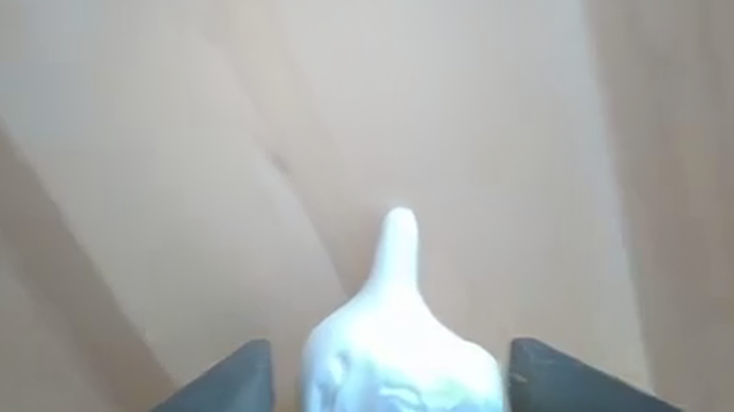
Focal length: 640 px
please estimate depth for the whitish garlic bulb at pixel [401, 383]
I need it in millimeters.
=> 87
